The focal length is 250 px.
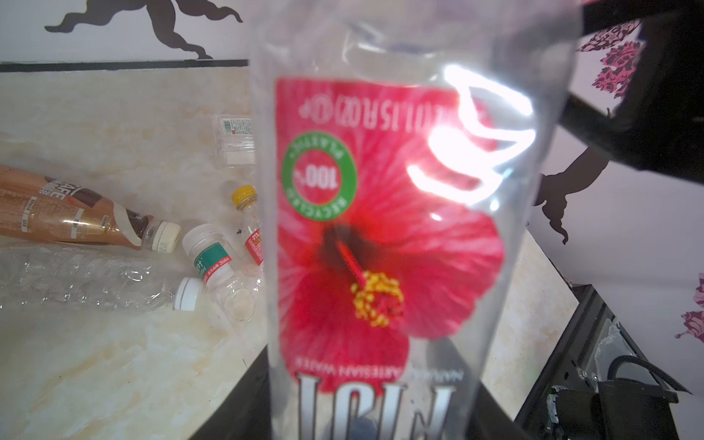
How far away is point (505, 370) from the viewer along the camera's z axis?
0.395 meters

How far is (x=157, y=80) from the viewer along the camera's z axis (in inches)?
15.02

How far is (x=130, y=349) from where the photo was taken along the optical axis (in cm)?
24.5

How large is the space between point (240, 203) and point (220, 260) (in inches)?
2.89

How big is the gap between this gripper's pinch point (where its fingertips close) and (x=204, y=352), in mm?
255

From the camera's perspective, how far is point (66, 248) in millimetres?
256

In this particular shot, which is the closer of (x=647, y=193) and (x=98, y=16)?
(x=98, y=16)

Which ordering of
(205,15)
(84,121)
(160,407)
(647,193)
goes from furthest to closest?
(647,193) → (205,15) → (84,121) → (160,407)

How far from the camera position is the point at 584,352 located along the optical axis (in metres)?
0.470

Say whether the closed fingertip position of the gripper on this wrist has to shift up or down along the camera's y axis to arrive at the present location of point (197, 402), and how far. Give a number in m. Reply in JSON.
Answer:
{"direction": "down", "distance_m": 0.131}

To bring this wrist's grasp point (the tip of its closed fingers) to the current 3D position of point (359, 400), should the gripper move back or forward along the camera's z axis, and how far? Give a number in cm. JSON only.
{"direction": "back", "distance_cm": 3.6}

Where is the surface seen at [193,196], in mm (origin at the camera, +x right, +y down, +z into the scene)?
(-218, -16, 329)

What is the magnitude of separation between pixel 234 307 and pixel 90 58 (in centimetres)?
41.6

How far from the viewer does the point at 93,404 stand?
22.1cm

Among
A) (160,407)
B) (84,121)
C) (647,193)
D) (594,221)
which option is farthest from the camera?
(594,221)

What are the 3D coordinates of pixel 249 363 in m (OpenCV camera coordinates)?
(-0.120, 0.162, 0.276)

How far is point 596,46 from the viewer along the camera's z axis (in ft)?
1.493

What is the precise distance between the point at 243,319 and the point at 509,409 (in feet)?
1.333

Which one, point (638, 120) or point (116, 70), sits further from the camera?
point (116, 70)

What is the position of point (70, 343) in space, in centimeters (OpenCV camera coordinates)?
(-27.0, 11.8, 23.1)

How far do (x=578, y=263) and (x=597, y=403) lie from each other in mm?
343

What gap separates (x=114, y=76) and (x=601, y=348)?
963 mm

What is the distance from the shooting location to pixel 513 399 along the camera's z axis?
37.9 centimetres

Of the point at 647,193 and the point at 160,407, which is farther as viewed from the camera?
the point at 647,193

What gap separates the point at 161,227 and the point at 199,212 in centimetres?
5.5

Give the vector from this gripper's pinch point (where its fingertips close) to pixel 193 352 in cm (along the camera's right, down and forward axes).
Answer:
(-17.3, 9.2, 16.8)

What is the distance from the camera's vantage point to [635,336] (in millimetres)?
541
